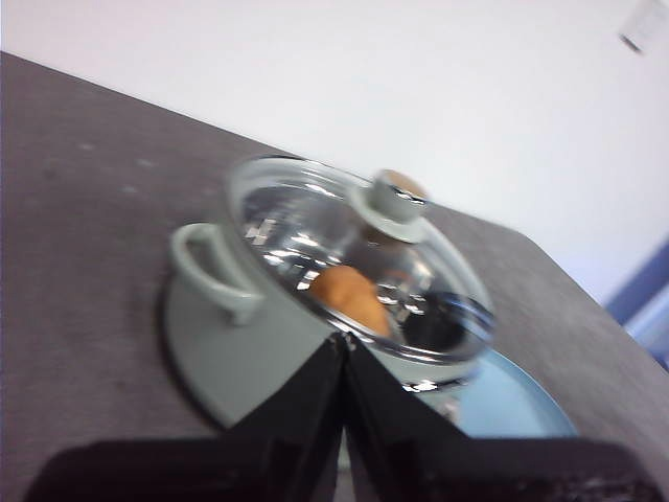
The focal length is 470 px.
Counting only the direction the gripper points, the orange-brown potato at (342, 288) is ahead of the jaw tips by 0.23m.
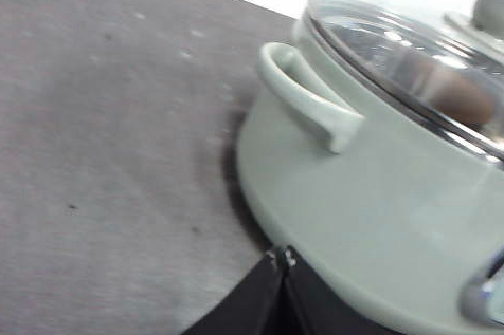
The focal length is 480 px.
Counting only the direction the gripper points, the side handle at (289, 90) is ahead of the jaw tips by 0.12m.
